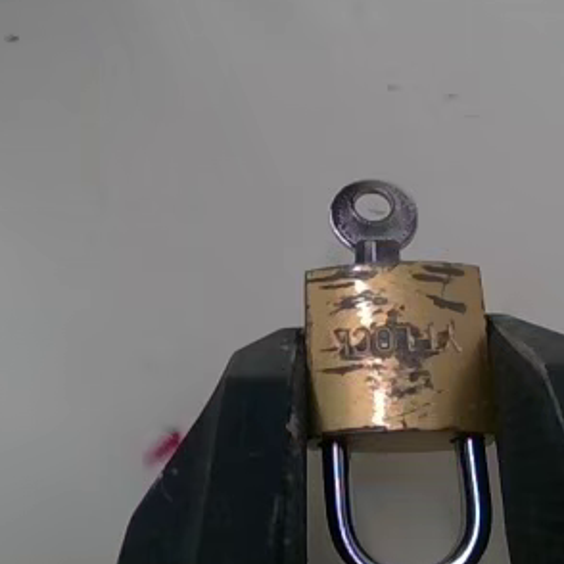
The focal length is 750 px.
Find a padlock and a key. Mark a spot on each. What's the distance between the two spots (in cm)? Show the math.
Padlock: pixel (396, 353), depth ≈ 9.1 cm
Key: pixel (373, 221), depth ≈ 10.6 cm
Gap in the image plane ≈ 1.7 cm
Depth gap = 10.6 - 9.1 = 1.5 cm
Straight-line distance = √(gap in the image plane² + depth gap²) = √(1.7² + 1.5²) = 2.3 cm
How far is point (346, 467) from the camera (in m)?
0.095
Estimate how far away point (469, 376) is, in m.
0.092
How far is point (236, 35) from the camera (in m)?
0.164
